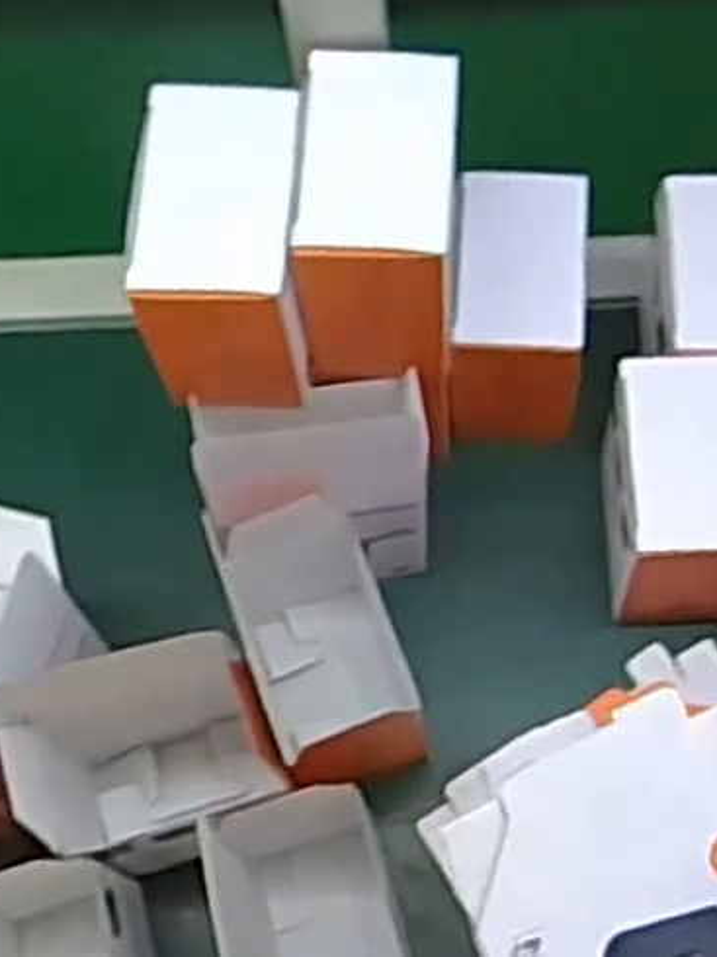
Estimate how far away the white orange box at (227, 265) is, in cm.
60.3
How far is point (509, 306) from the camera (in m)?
0.692
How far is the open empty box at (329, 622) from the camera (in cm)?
65.3
